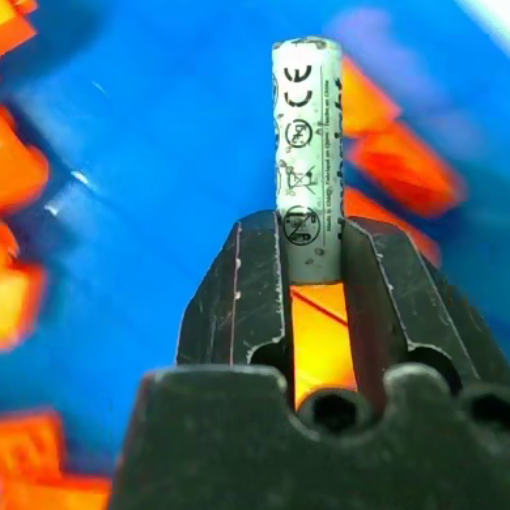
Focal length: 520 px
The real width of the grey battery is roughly 0.5 inches.
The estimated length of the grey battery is 2.0 inches.
